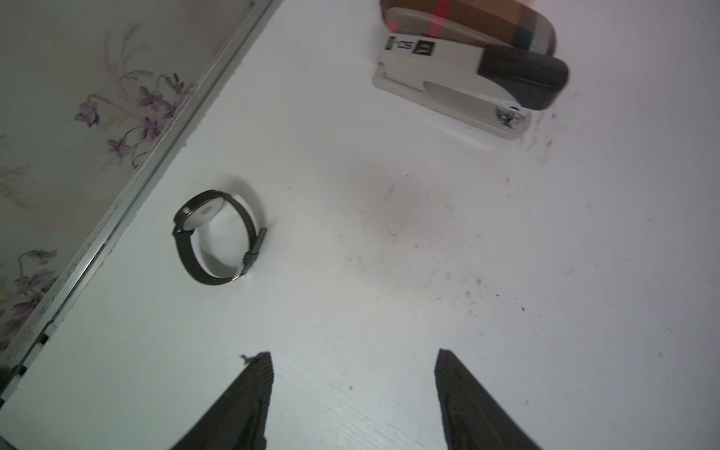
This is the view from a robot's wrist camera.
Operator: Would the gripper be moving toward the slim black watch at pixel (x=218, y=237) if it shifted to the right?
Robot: no
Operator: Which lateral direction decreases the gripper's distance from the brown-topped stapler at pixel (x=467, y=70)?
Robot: right
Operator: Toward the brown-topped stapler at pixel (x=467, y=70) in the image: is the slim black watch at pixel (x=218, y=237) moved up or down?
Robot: up
